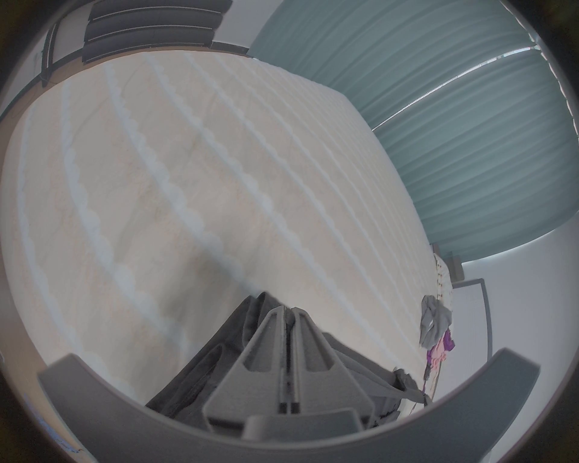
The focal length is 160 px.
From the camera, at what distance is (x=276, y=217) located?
7.49 inches

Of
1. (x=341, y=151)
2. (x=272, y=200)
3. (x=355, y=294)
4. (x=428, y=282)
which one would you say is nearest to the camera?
(x=272, y=200)

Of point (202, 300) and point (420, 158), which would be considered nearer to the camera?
point (202, 300)

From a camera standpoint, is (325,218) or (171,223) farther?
(325,218)

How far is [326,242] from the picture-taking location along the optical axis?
0.23 meters

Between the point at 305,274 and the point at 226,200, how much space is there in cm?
12.5

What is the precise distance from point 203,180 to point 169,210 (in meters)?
0.05

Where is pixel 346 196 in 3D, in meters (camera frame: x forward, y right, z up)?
(0.312, 0.120, 0.072)

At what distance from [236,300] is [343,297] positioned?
0.16 m

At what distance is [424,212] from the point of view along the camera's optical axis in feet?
3.99

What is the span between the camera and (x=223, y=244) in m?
0.14

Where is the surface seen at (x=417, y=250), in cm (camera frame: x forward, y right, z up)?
(63.2, 62.7, -9.0)

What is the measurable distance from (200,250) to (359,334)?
0.875 feet

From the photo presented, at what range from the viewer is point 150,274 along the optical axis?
3.86 inches

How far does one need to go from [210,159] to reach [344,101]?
103.1cm

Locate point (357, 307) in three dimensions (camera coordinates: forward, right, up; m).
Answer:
(0.234, 0.115, -0.128)

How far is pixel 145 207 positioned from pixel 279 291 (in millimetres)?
154

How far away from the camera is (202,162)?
0.15 meters

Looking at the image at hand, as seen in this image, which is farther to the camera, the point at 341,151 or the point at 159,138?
the point at 341,151

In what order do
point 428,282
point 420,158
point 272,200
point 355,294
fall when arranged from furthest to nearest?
point 420,158
point 428,282
point 355,294
point 272,200

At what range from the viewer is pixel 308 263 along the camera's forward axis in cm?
20.0

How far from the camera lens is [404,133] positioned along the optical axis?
96.8cm

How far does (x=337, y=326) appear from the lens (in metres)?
0.20
